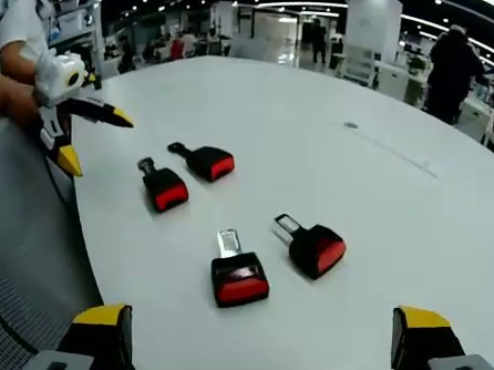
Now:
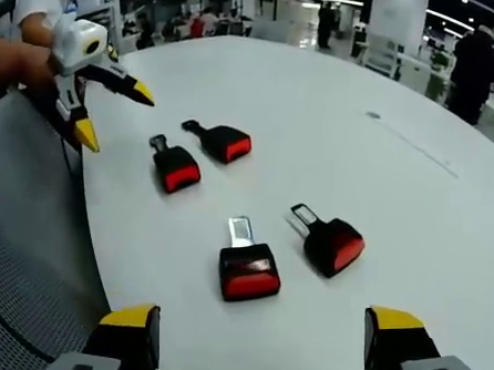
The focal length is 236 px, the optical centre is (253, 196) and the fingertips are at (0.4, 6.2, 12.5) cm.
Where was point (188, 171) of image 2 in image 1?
[177, 190]
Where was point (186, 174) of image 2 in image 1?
[175, 194]
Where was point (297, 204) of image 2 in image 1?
[280, 215]
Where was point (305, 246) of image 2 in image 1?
[289, 252]
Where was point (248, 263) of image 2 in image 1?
[237, 270]
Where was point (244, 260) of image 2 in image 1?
[234, 268]
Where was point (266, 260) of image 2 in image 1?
[254, 267]
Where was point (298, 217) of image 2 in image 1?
[282, 226]
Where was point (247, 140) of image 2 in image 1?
[230, 158]
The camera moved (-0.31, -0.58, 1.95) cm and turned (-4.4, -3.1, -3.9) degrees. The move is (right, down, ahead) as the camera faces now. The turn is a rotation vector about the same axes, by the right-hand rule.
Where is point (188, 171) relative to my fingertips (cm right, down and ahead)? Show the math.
Same point in image 1: (177, 190)
Lens distortion: small
Corrected for the turn = (177, 190) rotated by (4.4, 3.1, 3.9) degrees = (192, 167)
Parallax in x = 192 - 188 = 4 px, too small to triangulate
Depth ≈ 28.9 cm
Right of the camera ≈ -8.1 cm
Down from the camera ≈ -3.2 cm
From the fingertips = (right, down, depth) - fingertips = (-8.1, -3.2, 28.9) - (0.4, 6.2, 12.5) = (-8.5, -9.4, 16.4) cm
Between the fingers? no
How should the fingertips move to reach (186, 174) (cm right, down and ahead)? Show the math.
Same point in image 1: (175, 194)
Lens distortion: small
Corrected for the turn = (175, 194) rotated by (4.4, 3.1, 3.9) degrees = (190, 171)
Parallax in x = 190 - 186 = 4 px, too small to triangulate
Depth ≈ 28.8 cm
Right of the camera ≈ -8.4 cm
Down from the camera ≈ -2.8 cm
From the fingertips = (right, down, depth) - fingertips = (-8.4, -2.8, 28.8) - (0.4, 6.2, 12.5) = (-8.8, -9.0, 16.3) cm
Between the fingers? no
